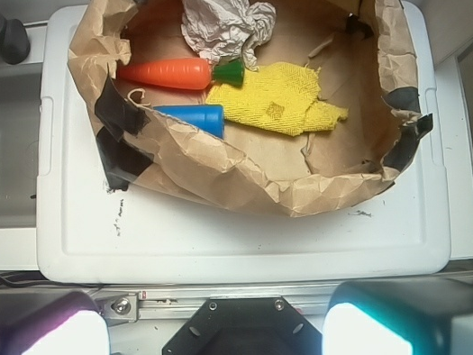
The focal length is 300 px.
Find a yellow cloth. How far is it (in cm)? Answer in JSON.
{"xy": [280, 100], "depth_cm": 28.4}
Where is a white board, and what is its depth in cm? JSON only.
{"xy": [239, 231], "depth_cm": 28.1}
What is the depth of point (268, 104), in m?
0.285
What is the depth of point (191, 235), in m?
0.281
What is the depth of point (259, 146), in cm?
29.6
